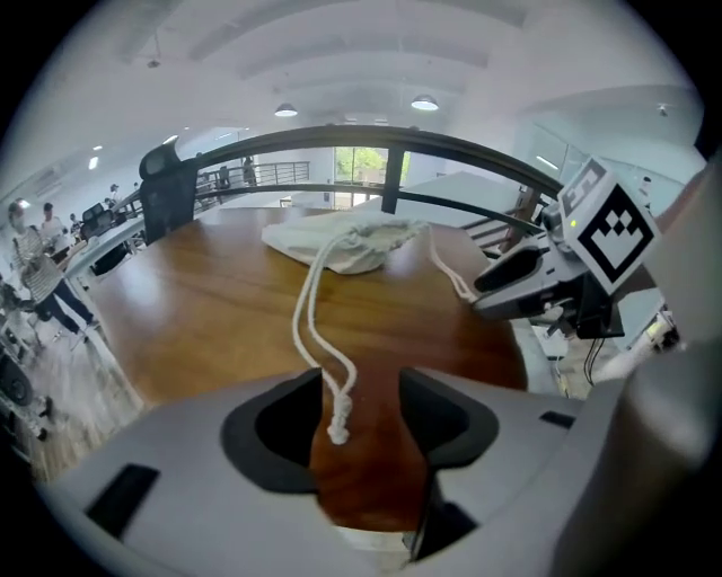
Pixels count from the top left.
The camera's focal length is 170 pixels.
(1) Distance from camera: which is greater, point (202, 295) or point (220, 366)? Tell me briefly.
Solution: Point (202, 295) is the more distant one.
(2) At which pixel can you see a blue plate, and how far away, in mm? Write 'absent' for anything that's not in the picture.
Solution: absent
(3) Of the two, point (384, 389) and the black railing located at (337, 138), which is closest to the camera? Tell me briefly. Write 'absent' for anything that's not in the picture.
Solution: Point (384, 389), it seems.
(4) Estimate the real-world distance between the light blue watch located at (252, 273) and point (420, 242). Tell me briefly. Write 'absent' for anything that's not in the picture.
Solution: absent
